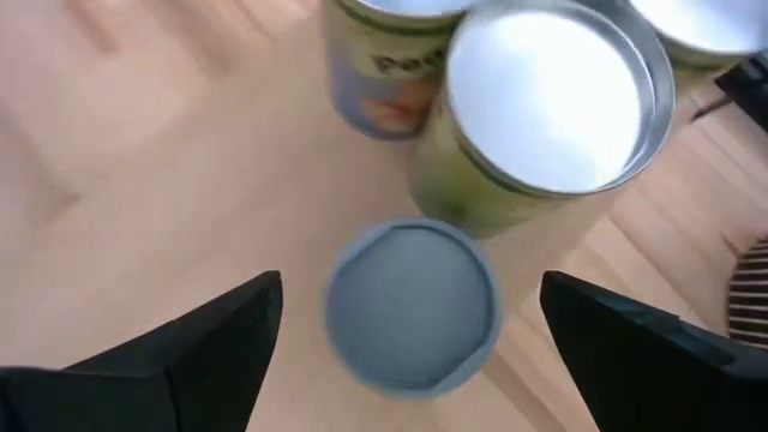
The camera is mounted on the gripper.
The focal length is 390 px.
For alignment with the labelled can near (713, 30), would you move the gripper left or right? Going by the photo, right.
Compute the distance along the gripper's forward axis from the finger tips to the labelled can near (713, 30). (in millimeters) 41 millimeters from the fingertips.
